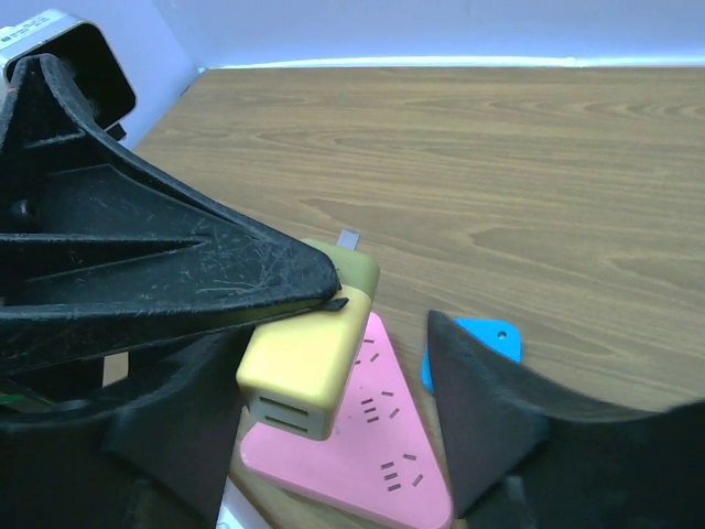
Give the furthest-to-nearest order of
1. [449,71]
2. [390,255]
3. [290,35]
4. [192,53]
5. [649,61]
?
[192,53] > [290,35] > [449,71] > [649,61] > [390,255]

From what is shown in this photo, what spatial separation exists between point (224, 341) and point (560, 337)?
10.08 inches

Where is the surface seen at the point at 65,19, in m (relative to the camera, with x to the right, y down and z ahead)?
(-0.115, -0.098, 0.171)

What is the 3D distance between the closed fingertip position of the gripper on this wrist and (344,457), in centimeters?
14.8

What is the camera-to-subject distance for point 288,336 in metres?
0.105

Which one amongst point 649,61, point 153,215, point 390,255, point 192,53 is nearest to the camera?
point 153,215

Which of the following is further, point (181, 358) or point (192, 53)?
point (192, 53)

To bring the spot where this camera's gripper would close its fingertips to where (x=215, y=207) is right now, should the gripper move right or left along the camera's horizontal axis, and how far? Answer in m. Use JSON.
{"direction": "left", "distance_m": 0.032}

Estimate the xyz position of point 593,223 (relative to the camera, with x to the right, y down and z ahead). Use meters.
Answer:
(0.188, -0.035, 0.341)

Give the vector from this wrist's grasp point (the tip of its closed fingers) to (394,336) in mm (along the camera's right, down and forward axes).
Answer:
(37, 35, 191)

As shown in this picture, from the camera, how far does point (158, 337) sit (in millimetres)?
100

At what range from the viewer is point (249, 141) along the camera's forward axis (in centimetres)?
56.4

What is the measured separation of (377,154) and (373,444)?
307 millimetres

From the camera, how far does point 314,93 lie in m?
0.581

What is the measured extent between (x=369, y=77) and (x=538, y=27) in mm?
203

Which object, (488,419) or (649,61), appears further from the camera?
(649,61)

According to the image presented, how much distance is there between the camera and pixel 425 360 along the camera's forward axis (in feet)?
1.010

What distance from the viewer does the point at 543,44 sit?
1.539 ft

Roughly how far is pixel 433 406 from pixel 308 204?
9.78 inches

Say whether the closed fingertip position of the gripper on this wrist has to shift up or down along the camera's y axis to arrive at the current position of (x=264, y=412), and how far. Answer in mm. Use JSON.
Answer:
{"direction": "down", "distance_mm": 17}

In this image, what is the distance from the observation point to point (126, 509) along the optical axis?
71 millimetres

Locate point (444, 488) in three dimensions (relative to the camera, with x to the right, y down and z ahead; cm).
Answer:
(5.1, 12.5, 24.4)

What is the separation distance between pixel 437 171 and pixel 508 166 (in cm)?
6.6

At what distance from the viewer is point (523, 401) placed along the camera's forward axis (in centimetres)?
7.4

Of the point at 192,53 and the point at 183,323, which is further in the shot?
the point at 192,53

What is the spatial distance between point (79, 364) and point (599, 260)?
0.330m

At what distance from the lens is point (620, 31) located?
0.424 meters
